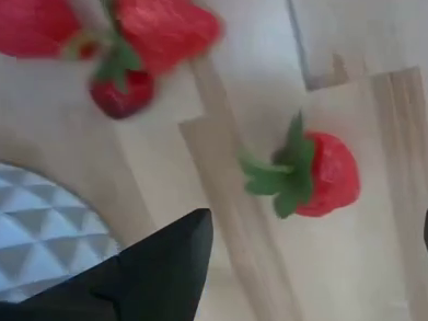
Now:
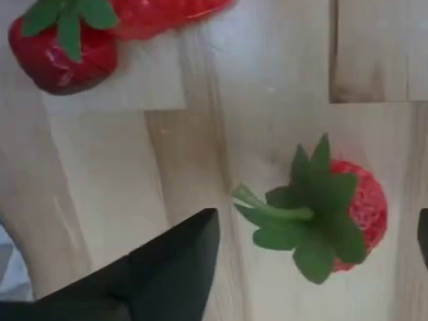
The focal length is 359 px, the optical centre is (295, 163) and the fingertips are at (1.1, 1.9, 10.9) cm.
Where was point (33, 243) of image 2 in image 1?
[122, 232]
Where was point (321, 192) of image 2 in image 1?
[298, 153]
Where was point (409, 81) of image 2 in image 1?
[365, 62]
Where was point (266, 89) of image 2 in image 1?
[258, 89]
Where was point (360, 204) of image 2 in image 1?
[328, 162]
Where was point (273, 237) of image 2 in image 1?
[263, 185]
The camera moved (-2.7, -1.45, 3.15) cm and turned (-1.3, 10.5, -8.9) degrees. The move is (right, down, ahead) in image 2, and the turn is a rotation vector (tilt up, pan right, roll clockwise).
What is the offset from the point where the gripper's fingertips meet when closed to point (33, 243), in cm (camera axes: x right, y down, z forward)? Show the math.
Match in image 1: (122, 232)
Lens distortion: small
Without the rotation = (122, 232) rotated by (1.3, -10.5, 8.9) degrees = (24, 195)
Parallax in y = 195 - 243 = -48 px
Pixels from centre = 195 - 163 = 32 px
Depth = (focal length × move down - pixels from centre × move ahead) / parallax = (359 × (-1.45) - 32 × 3.15) / (-48) = (-520.55 - 100.8) / (-48) = -621.35 / (-48) = 12.9 cm
Right of the camera ≈ -9.6 cm
Down from the camera ≈ 2.9 cm
From the fingertips = (right, down, depth) - fingertips = (-9.6, 2.9, 12.9) - (1.1, 1.9, 10.9) = (-10.7, 1.0, 2.0) cm
Between the fingers? no
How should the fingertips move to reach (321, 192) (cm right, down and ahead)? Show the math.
Match in image 1: (298, 153)
Lens distortion: small
Without the rotation = (298, 153) rotated by (1.3, -10.5, 8.9) degrees = (234, 140)
Parallax in x = 234 - 321 = -87 px
Pixels from centre = 234 - 295 = -61 px
Depth = (focal length × move right - pixels from centre × move ahead) / parallax = (359 × (-2.7) - (-61) × 3.15) / (-87) = (-969.3 - (-192.15)) / (-87) = -777.15 / (-87) = 8.9 cm
Right of the camera = (x - centre x) × depth / focal length = (321 - 295) × 8.9 / 359 = 0.6 cm
Down from the camera = (y - centre y) × depth / focal length = (192 - 163) × 8.9 / 359 = 0.7 cm
From the fingertips = (right, down, depth) - fingertips = (0.6, 0.7, 8.9) - (1.1, 1.9, 10.9) = (-0.5, -1.2, -2.0) cm
Between the fingers? maybe
